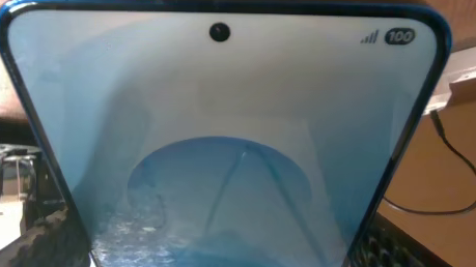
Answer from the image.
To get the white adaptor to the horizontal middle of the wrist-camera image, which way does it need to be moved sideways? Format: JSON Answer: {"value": "left"}
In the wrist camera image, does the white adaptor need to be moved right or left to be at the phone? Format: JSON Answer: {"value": "left"}
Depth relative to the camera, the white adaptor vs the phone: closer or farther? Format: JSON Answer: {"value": "farther"}
